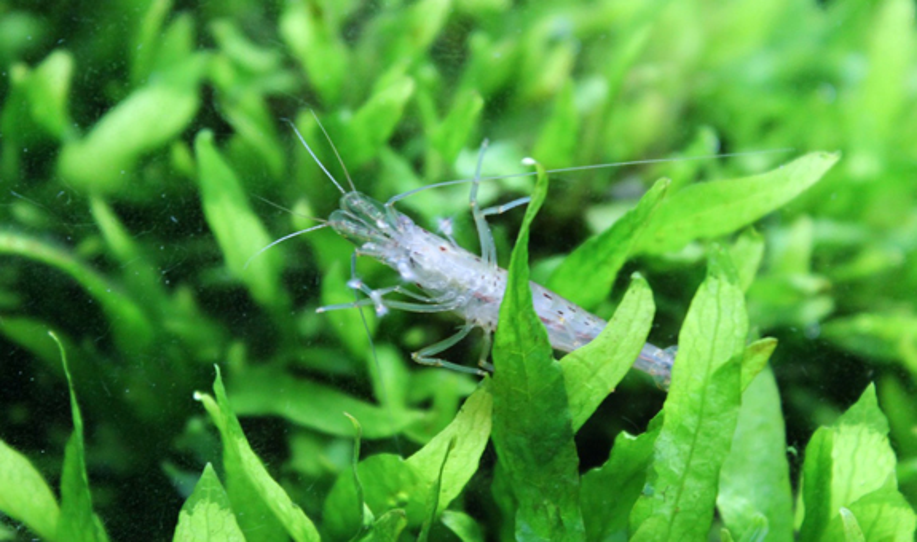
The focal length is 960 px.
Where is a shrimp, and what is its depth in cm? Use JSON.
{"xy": [455, 278], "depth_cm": 10.4}
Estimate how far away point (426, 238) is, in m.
0.105
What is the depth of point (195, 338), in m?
0.096
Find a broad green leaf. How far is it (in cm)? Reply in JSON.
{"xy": [729, 203], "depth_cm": 10.5}
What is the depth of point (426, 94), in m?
0.110
